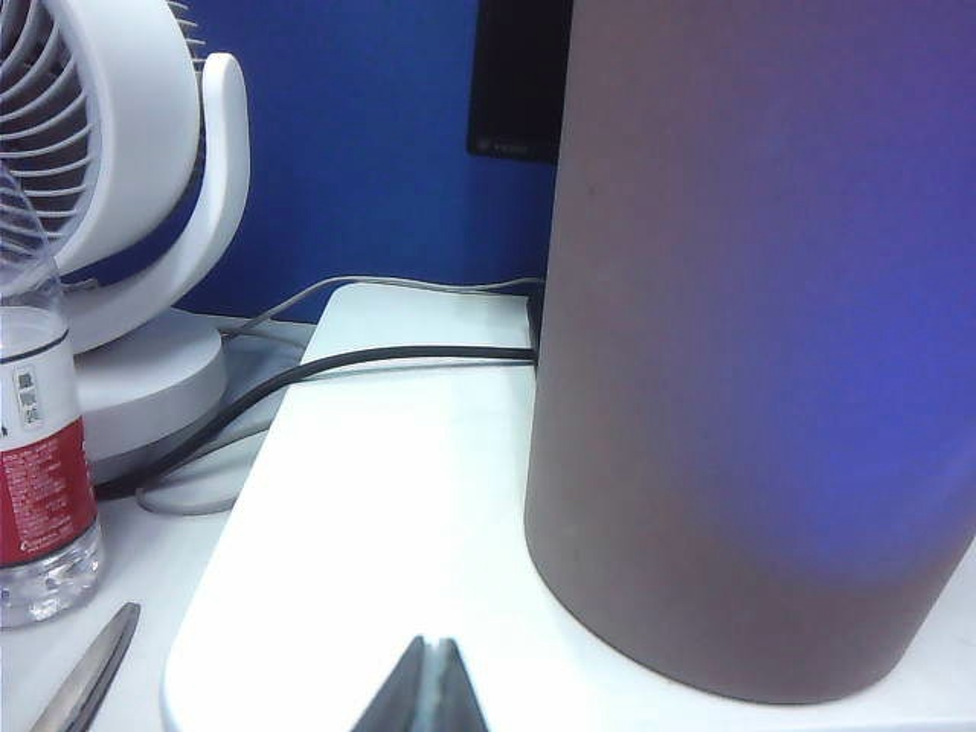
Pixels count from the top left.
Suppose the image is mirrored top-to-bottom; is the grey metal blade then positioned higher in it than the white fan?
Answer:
yes
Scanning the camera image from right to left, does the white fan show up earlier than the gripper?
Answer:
no
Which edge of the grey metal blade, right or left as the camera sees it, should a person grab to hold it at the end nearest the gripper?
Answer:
right
